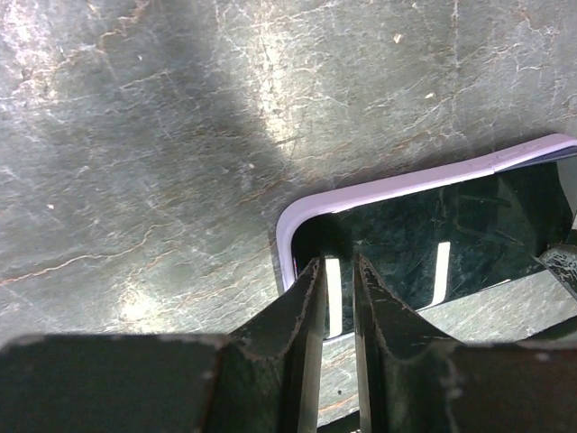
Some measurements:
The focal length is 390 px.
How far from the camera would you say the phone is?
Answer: The phone appears at a camera distance of 16.9 cm.
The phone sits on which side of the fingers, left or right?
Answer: To line up with the phone, the gripper must shift right.
